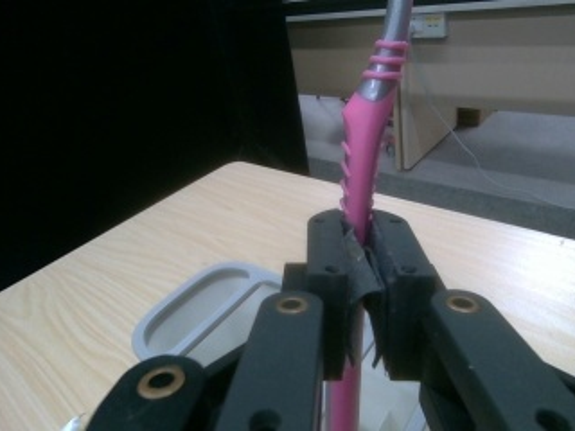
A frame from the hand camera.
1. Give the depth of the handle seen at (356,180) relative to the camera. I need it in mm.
Estimated at 95 mm.
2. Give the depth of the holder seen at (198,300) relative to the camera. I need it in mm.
Estimated at 235 mm.
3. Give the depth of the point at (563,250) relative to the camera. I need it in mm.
Estimated at 345 mm.
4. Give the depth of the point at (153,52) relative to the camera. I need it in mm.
Estimated at 1034 mm.
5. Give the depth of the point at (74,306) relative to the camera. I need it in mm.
Estimated at 423 mm.
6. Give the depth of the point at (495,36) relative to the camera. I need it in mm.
Estimated at 1314 mm.
